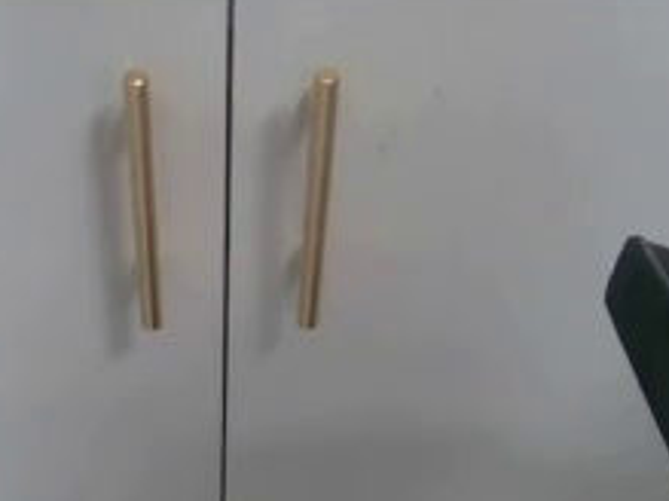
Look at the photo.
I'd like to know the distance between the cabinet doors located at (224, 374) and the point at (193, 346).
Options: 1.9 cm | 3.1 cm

3.1 cm

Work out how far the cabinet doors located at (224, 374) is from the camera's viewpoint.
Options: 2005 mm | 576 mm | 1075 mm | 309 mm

576 mm

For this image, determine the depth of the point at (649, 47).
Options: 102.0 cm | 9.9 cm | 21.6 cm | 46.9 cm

46.9 cm

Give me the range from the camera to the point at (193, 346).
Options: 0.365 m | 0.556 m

0.556 m

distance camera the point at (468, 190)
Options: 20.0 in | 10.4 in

20.0 in

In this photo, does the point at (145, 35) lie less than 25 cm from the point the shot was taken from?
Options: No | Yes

No

